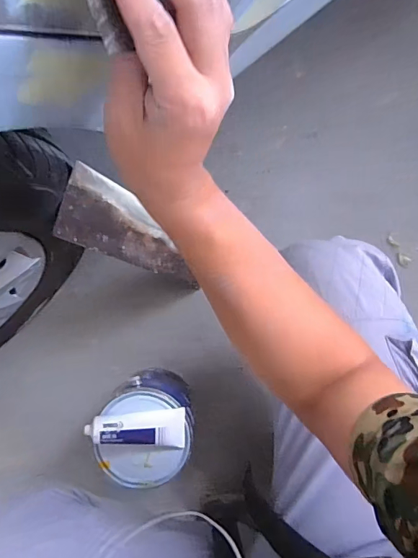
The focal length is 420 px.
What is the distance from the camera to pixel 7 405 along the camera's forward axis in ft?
2.648

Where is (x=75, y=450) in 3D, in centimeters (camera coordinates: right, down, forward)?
(-25.3, 32.4, 79.8)

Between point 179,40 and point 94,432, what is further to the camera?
point 94,432

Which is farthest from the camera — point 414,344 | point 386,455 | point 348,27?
point 348,27

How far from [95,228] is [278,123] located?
44.0 centimetres

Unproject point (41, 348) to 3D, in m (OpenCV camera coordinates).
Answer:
(-0.319, 0.132, 0.804)

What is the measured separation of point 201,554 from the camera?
491 millimetres

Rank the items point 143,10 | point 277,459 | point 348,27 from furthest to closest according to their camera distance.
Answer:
point 348,27 → point 277,459 → point 143,10

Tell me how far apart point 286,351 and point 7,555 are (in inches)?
17.95

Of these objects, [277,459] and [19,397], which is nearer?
[277,459]

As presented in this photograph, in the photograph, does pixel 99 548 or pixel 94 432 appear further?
pixel 94 432

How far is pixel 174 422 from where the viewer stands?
620 mm

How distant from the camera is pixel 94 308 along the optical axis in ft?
2.565

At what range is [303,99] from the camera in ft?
2.538

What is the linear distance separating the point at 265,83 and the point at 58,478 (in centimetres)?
82.9

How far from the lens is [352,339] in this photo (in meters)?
0.353

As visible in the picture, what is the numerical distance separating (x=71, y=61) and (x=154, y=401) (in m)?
0.483

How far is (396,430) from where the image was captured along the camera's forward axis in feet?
0.905

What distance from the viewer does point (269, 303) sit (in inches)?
12.76

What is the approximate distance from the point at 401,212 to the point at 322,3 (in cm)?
39.8

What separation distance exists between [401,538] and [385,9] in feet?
2.779

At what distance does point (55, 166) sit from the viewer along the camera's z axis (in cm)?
44.1

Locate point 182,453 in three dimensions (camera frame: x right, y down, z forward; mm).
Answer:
(-39, 259, 626)
